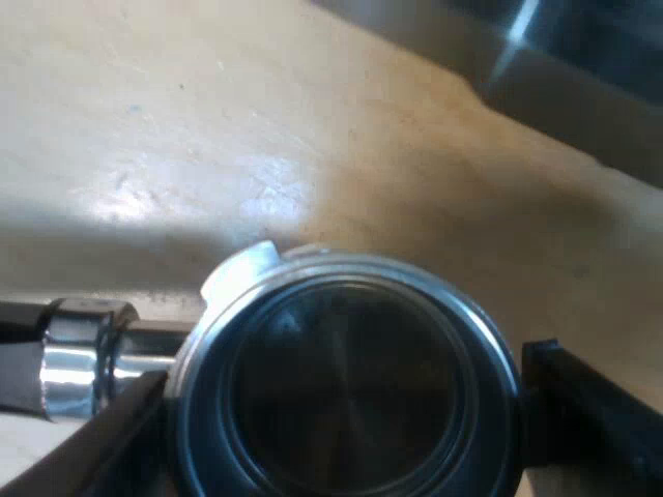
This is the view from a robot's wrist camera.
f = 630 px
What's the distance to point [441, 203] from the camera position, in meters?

About 0.19 meters.

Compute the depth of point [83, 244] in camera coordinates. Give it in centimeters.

Roughly 19 centimeters from the viewpoint.

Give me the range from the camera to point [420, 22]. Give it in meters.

It's roughly 0.17 meters from the lens.

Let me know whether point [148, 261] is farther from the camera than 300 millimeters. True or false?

false

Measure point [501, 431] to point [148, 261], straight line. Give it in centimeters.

About 12 centimeters apart.

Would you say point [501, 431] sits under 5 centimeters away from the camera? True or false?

false

